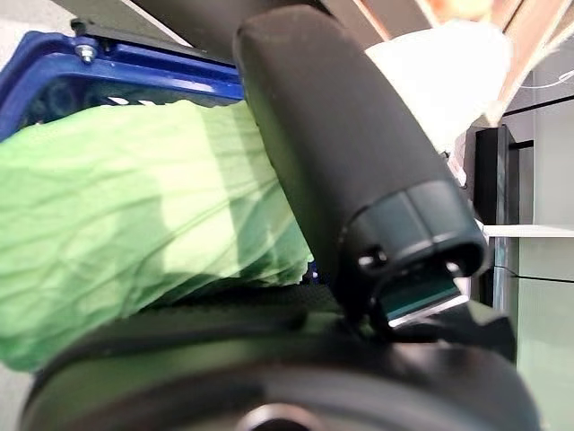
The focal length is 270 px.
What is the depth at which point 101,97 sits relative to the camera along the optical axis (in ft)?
0.874

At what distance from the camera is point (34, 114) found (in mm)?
218

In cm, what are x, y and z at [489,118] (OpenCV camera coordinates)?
(30.0, -13.2, 39.4)

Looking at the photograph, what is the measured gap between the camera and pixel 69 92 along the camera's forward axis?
240 mm

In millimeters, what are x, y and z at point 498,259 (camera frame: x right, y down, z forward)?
(1048, 242, 1320)

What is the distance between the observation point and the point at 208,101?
324mm

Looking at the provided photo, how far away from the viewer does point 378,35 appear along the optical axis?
35.1 cm

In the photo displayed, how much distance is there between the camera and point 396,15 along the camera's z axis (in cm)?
31.6

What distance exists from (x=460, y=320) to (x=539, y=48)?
0.523 m

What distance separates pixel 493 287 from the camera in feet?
4.316

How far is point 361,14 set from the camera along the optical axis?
33.5 cm
